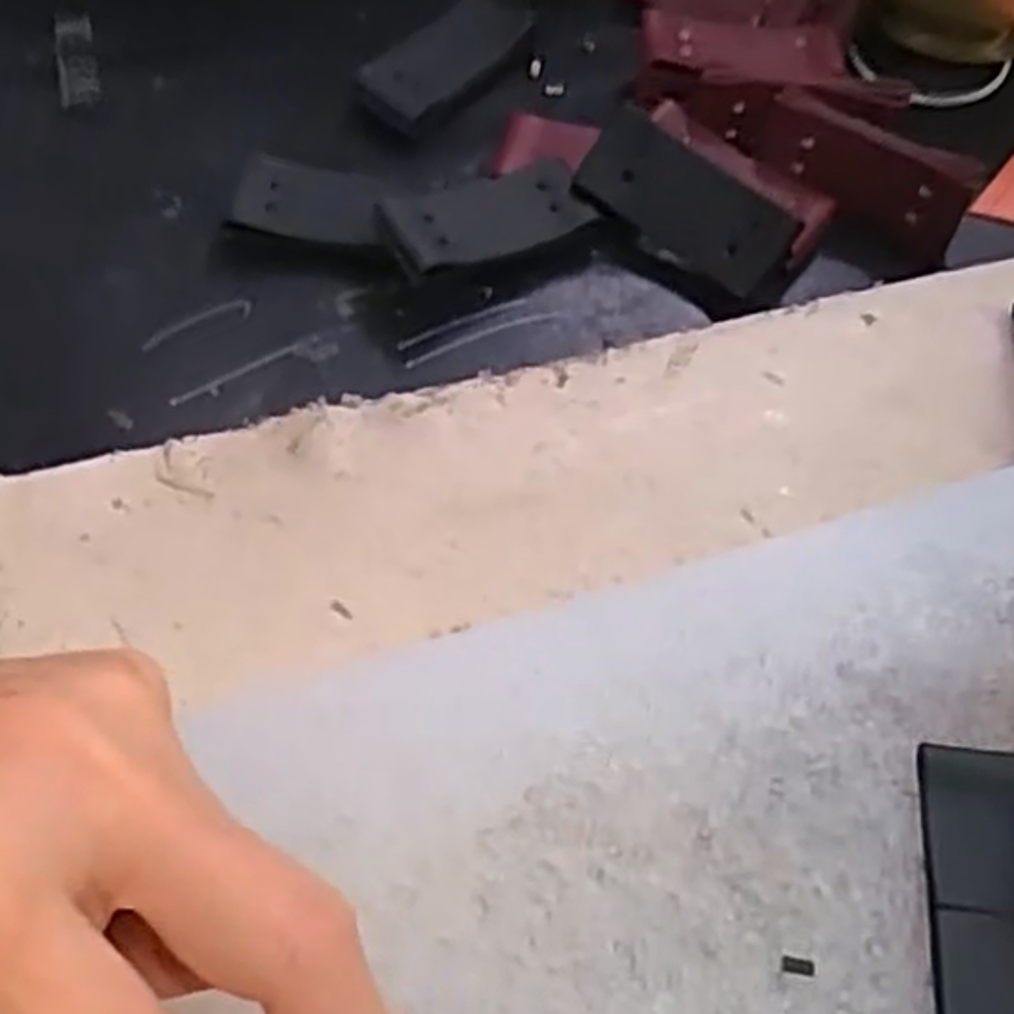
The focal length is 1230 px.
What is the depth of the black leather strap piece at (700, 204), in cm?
36.1
